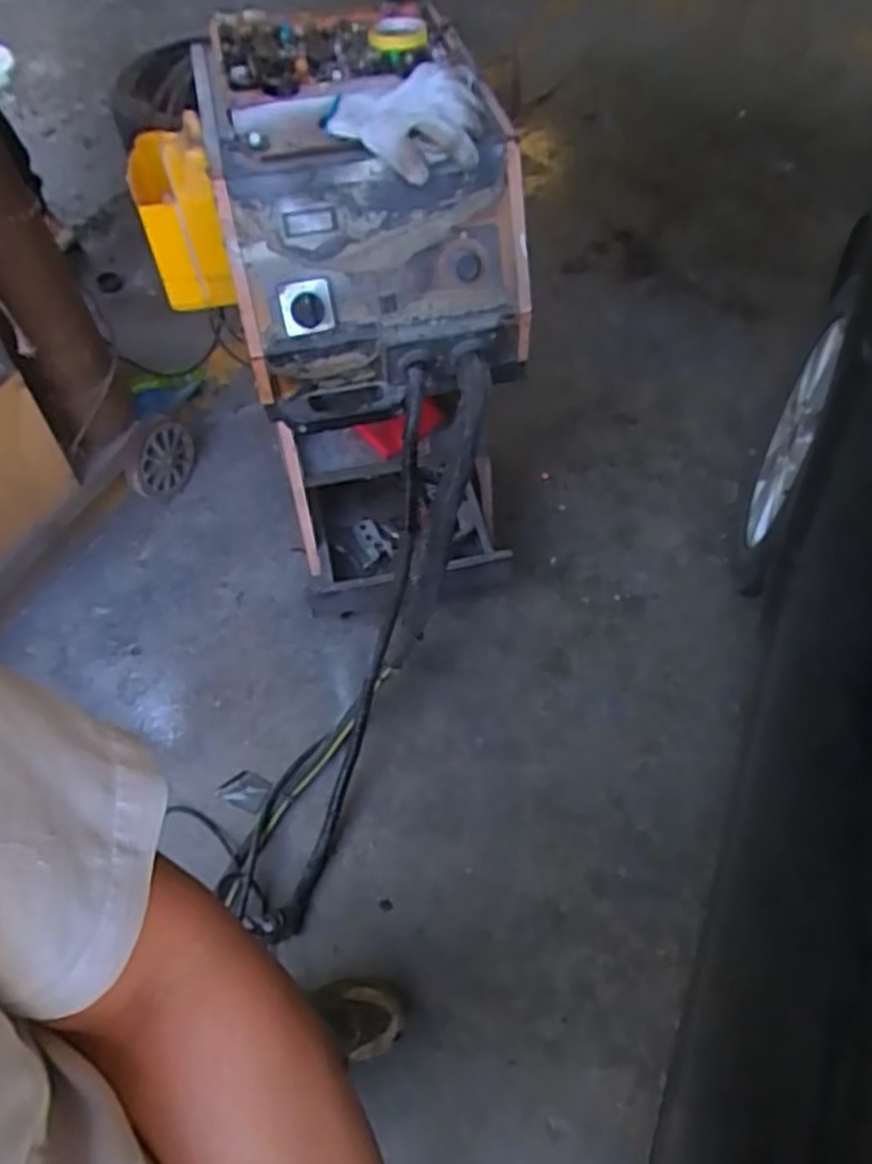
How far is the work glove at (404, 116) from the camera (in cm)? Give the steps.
Opposite edges: (324, 125), (482, 125)
Physical size ≈ 19.3 cm
Size in pixels = 482 - 324 = 158 px
Focal length ≈ 770 px
Depth = focal length * physical size / size in pixels = 770 * 19.3 / 158 = 94.1 cm
